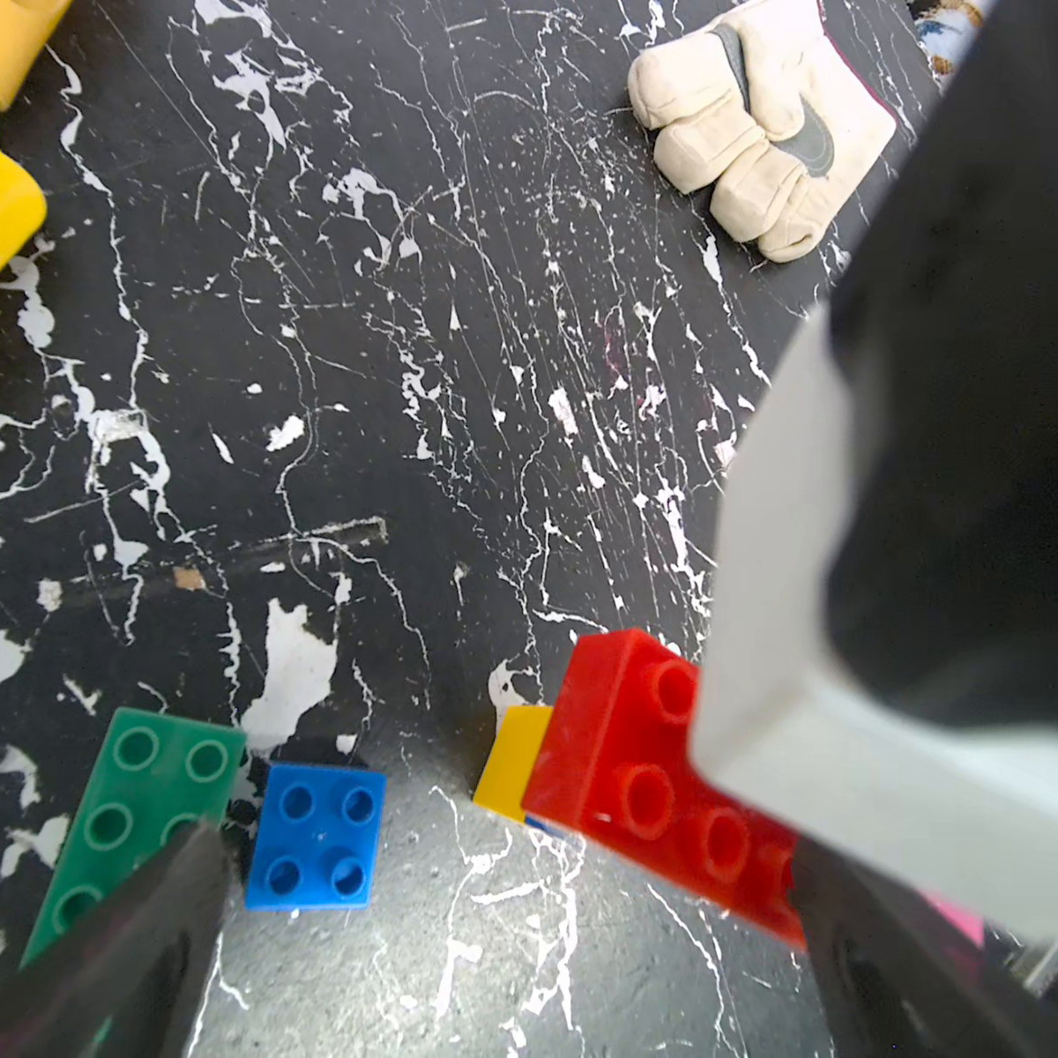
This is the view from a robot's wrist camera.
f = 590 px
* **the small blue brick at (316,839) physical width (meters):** 0.03
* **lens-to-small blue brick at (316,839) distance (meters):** 0.15
